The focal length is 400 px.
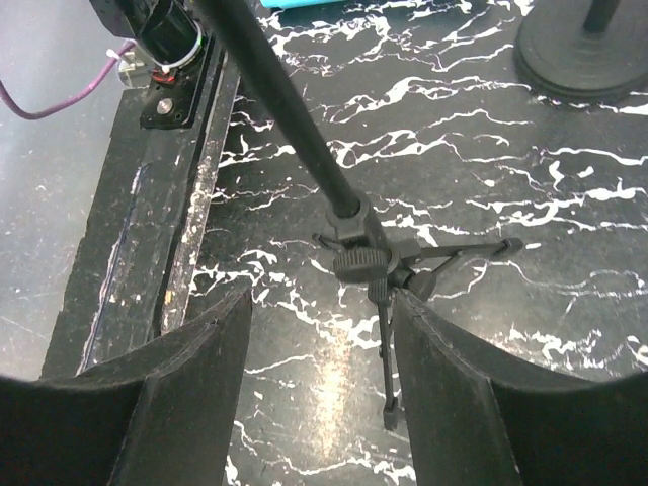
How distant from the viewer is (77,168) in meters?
0.47

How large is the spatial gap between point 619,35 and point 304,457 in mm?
400

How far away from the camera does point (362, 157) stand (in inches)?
14.05

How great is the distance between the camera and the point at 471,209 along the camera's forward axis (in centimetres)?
31.5

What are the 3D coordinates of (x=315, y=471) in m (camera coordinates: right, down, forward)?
(-0.007, 0.169, 0.297)

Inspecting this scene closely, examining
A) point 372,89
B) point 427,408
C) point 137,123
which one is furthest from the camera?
point 137,123

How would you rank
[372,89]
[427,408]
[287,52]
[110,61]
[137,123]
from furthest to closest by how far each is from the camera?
[110,61], [137,123], [287,52], [372,89], [427,408]

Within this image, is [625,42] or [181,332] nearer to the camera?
[181,332]

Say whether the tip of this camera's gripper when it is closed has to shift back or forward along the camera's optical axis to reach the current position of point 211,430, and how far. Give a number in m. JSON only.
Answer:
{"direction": "back", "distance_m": 0.050}

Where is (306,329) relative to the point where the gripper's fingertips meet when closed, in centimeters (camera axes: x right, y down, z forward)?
(-1.4, 4.9, 18.0)

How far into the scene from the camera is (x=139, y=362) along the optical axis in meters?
0.08

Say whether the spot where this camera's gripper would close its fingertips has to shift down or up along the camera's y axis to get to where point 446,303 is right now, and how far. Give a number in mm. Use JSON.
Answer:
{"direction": "down", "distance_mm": 23}

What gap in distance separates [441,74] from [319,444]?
0.33m

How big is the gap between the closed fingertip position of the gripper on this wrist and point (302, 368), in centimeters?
19.0

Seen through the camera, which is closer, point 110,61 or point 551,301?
point 551,301

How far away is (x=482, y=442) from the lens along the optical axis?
0.07 m

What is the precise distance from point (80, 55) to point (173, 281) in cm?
37.0

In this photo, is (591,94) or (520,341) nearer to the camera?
(520,341)

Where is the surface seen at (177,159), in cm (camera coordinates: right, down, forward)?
(-15.9, -9.5, 42.9)

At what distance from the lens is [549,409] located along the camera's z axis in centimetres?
4.7

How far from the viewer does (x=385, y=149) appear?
0.35 m

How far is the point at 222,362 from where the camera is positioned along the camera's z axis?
4.30 inches

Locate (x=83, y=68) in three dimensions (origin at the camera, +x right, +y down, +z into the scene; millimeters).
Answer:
(-319, -237, 520)

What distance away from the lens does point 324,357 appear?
12.54 inches

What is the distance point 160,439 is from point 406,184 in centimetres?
29.9

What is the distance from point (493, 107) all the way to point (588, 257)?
14.3 centimetres

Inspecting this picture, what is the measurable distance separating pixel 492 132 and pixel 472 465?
1.017 feet
